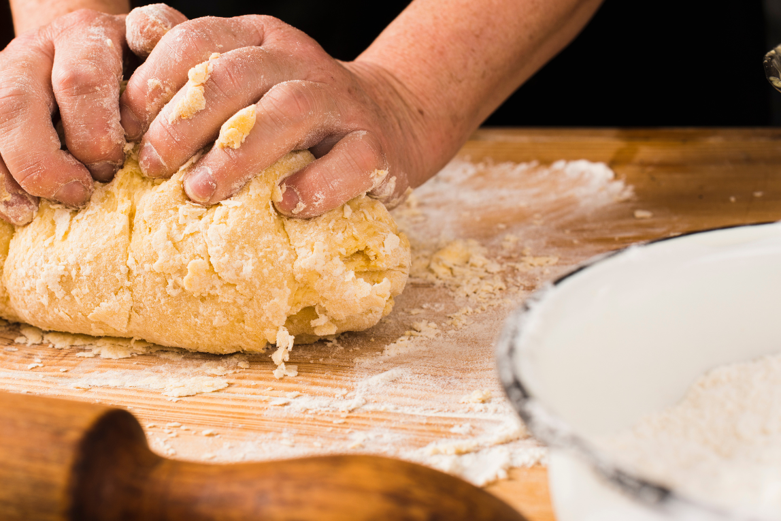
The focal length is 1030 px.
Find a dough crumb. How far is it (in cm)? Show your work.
Position in the image: (193, 91)
Edge pixels: (173, 122), (211, 53)
Size in the image = √((211 − 173)² + (122 − 53)²) = 79 px
Physical size ≈ 3.1 cm
Depth = focal length × physical size / size in the image = 1030 × 3.1 / 79 = 40.4 cm
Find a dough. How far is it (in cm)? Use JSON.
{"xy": [134, 261], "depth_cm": 41.9}
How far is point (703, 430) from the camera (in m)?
0.303
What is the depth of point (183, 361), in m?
0.436
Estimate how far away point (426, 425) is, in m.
0.382
